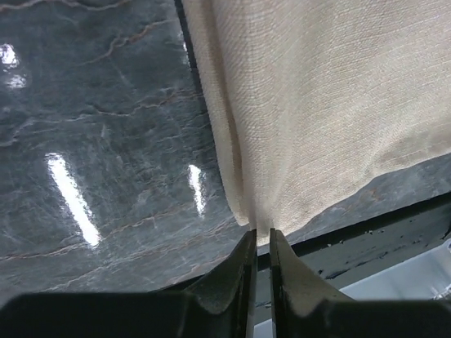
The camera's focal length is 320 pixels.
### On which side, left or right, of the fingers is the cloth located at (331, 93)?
right

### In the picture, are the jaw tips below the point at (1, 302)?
no

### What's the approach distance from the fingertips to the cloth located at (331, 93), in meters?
0.03 m

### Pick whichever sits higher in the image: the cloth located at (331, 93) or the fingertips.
the cloth located at (331, 93)

